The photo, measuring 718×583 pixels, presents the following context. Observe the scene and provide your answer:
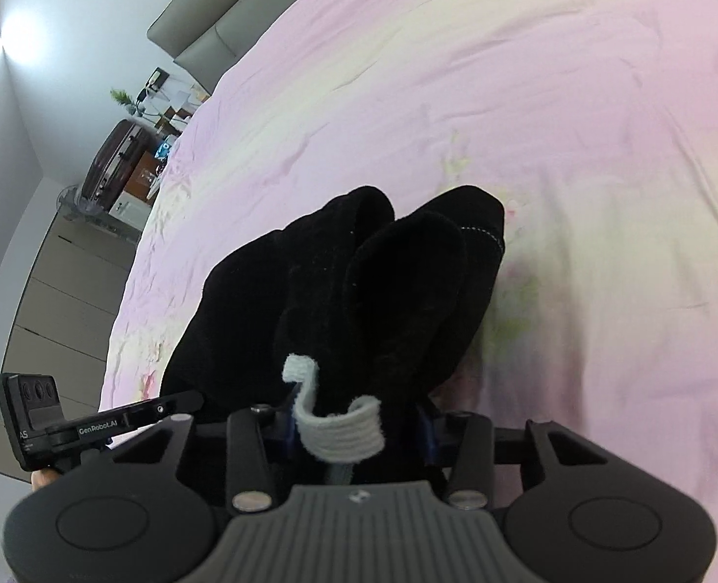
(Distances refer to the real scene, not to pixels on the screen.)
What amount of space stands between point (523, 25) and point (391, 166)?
0.255 metres

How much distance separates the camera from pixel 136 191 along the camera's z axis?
6.794 ft

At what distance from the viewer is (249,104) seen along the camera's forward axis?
81.5 centimetres

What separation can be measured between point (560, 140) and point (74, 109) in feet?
10.506

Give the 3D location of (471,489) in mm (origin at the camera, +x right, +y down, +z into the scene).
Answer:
(21, 37, 60)

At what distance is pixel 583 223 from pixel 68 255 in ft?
14.427

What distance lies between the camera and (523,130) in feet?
0.956

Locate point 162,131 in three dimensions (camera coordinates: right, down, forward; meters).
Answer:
(-1.305, -1.081, 2.040)

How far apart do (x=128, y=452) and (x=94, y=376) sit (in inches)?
163.56

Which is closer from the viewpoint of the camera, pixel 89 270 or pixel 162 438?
pixel 162 438

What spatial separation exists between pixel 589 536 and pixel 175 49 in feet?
6.455

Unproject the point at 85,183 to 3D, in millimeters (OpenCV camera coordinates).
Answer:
(-2010, -820, 2081)

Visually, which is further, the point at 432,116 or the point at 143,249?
the point at 143,249

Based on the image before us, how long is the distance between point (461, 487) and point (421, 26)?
0.600 metres

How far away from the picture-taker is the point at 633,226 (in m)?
0.203

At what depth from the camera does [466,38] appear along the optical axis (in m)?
0.383

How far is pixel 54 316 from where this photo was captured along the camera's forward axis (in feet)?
9.318

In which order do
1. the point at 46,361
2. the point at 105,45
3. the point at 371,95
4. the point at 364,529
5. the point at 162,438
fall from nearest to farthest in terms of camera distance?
the point at 364,529
the point at 162,438
the point at 371,95
the point at 105,45
the point at 46,361

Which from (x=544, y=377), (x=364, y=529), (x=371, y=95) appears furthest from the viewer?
(x=371, y=95)

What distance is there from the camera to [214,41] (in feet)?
3.997

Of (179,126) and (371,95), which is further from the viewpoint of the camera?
(179,126)

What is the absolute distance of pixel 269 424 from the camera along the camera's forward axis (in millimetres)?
97

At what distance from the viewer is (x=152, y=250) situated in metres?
0.988
